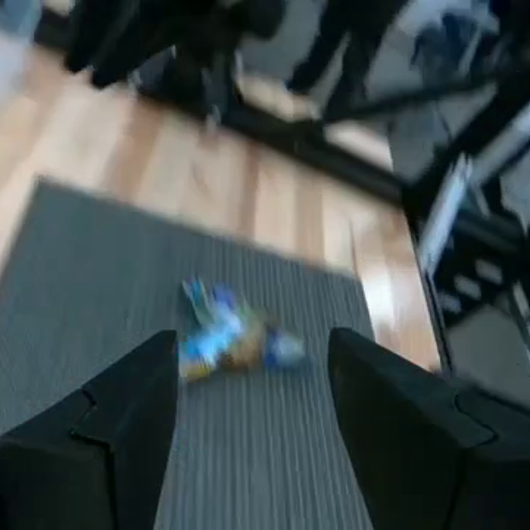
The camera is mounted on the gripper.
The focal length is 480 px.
how much distance between gripper fingers and the blue bars at (233, 339) -> 27.8 centimeters
